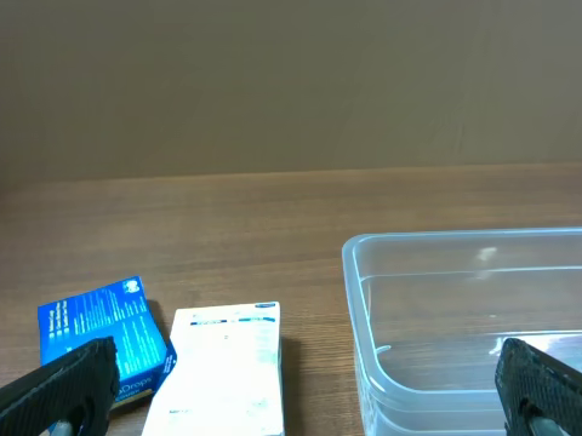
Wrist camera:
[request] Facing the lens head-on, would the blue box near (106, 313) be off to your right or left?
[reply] right
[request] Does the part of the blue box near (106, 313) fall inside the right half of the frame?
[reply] no
